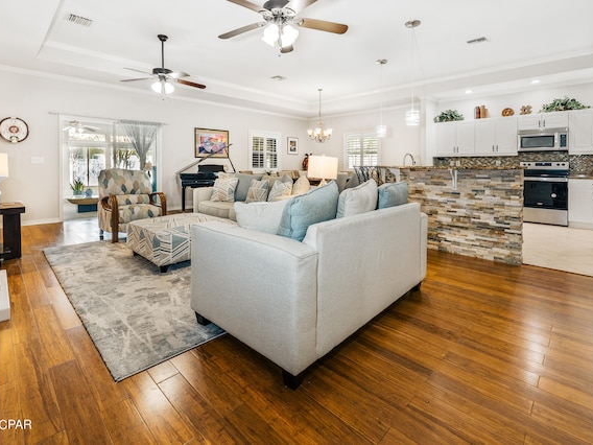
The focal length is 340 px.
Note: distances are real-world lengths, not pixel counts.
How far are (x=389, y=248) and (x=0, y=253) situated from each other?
414cm

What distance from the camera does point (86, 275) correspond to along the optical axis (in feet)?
10.6

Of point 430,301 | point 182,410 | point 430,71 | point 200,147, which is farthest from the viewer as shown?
point 200,147

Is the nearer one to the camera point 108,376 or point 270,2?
point 108,376

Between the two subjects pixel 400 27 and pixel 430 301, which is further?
pixel 400 27

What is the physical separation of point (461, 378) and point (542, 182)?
19.6 ft

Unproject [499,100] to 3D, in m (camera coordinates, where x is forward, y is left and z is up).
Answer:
(7.05, -4.21, 2.52)

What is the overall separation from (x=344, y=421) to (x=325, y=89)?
7320 mm

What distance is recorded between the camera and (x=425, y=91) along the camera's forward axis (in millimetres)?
6978

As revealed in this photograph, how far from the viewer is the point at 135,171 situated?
532cm

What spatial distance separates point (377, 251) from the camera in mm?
2157

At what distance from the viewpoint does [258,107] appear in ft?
27.7

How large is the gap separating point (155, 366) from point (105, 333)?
1.88 ft

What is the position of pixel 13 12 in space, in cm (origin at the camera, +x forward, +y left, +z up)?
(350, 300, 223)

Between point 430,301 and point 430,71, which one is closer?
point 430,301

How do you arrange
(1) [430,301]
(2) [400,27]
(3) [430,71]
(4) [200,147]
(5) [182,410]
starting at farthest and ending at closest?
(4) [200,147], (3) [430,71], (2) [400,27], (1) [430,301], (5) [182,410]

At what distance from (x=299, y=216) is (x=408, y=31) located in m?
3.96

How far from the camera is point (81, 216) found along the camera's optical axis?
268 inches

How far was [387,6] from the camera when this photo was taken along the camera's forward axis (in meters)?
3.80

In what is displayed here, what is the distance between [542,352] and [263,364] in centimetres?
163

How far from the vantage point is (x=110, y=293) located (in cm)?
281

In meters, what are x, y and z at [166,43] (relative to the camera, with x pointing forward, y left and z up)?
(4.79, 1.87, 2.57)

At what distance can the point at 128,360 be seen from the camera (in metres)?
1.84
